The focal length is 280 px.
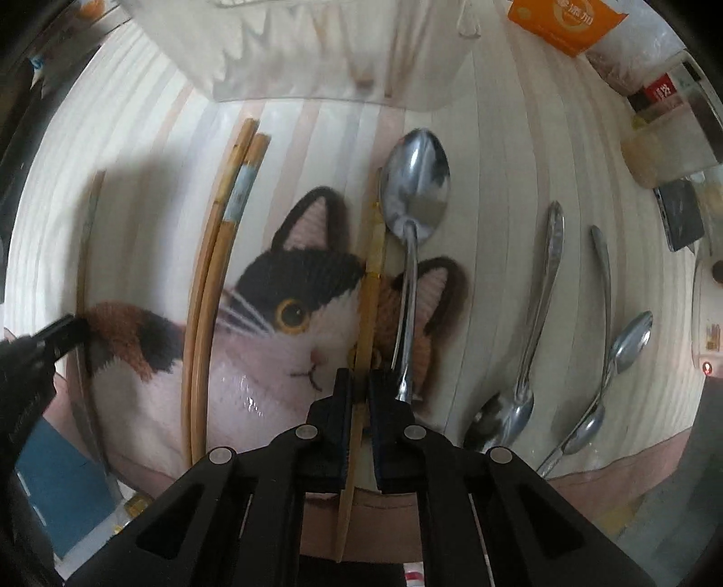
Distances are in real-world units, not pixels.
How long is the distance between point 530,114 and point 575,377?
18.1 centimetres

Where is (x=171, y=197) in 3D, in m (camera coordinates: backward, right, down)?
(-0.131, -0.114, -0.067)

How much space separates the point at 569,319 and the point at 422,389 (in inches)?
4.00

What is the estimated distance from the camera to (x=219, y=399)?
13.2 centimetres

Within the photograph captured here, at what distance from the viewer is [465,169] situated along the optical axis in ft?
0.440

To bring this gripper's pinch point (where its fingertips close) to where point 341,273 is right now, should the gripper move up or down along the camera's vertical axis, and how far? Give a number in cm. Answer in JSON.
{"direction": "up", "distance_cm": 5.3}

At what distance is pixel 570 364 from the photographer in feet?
0.441

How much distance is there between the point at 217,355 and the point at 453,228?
14.0 cm

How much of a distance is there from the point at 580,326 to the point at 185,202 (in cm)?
25.1

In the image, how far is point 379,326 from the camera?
0.128 metres

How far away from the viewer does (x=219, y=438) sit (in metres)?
0.131

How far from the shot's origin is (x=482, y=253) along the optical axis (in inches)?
5.30

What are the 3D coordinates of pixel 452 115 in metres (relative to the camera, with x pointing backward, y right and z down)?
(-0.134, 0.056, -0.117)

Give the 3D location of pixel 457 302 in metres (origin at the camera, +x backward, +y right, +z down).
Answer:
(-0.133, 0.049, -0.003)

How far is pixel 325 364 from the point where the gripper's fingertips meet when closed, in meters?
0.020

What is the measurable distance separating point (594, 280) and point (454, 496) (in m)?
0.169

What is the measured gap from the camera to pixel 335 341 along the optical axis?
0.432ft

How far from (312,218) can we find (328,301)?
4.2cm

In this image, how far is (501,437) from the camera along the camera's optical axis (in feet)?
0.401

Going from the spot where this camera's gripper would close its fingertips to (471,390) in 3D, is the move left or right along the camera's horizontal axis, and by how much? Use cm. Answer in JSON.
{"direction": "right", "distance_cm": 5.8}

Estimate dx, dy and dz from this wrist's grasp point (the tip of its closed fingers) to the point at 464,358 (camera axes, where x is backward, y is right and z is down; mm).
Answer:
(-5, 52, -10)

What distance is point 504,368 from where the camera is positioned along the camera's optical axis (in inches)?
5.26
